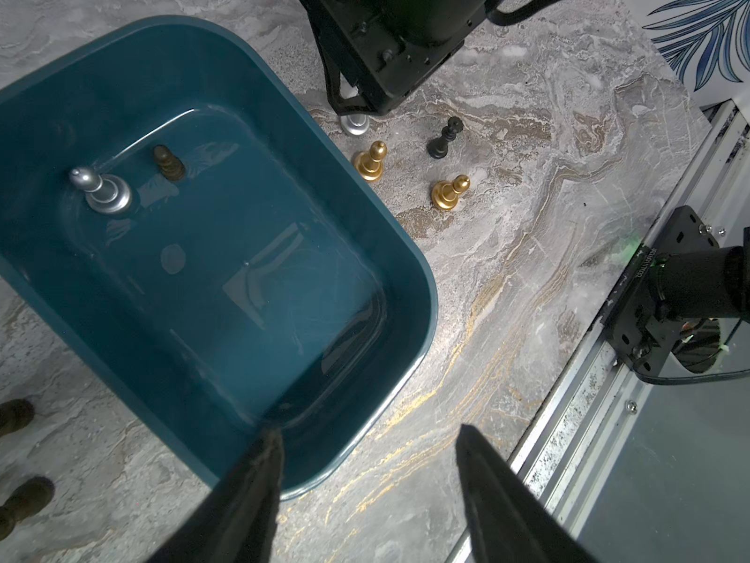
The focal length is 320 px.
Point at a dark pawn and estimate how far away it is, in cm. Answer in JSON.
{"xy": [436, 147], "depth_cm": 27.8}
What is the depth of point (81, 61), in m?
0.161
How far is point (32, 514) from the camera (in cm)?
17.3
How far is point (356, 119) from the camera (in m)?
0.270
